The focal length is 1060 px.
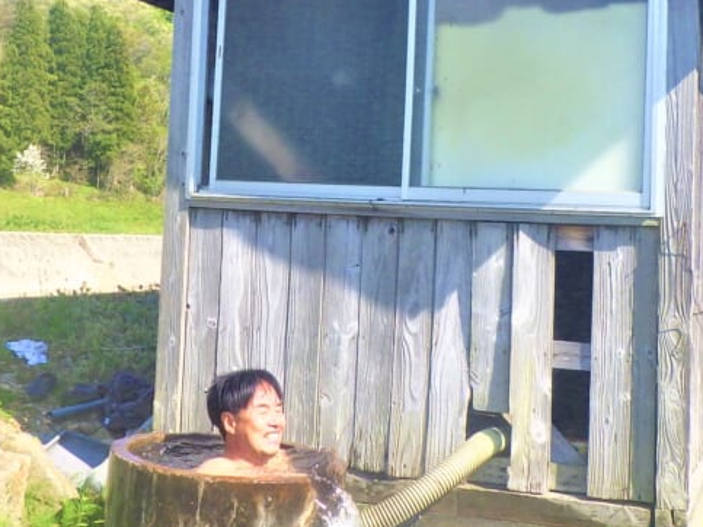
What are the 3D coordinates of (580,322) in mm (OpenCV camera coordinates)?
(1630, 411, 7655)

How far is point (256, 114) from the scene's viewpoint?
18.9ft

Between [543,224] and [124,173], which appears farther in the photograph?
[124,173]

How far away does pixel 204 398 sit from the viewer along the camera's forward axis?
5.87m

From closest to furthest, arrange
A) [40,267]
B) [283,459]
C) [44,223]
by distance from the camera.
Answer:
[283,459], [40,267], [44,223]

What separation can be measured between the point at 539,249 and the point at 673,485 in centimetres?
121

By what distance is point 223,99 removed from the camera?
19.1 ft

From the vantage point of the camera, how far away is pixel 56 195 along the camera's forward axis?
166ft

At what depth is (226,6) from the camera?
18.9 ft

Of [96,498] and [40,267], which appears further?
[40,267]

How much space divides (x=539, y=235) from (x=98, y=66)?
5380 centimetres

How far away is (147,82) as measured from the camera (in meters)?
67.8

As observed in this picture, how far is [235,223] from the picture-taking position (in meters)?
5.73

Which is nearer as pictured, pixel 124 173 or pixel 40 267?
pixel 40 267

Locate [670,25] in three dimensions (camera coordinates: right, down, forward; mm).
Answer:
(1496, -1114, 4886)

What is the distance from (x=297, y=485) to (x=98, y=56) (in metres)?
55.4

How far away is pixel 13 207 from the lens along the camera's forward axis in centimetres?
3956

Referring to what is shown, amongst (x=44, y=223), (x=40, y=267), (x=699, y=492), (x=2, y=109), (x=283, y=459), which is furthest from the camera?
(x=2, y=109)

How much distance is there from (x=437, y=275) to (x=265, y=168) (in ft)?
3.76

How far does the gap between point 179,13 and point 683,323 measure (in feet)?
10.1

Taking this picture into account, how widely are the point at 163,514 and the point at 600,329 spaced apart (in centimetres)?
222

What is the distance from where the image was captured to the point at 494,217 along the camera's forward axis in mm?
5182

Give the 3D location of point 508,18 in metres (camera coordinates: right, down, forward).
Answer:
(0.79, -1.23, 5.23)
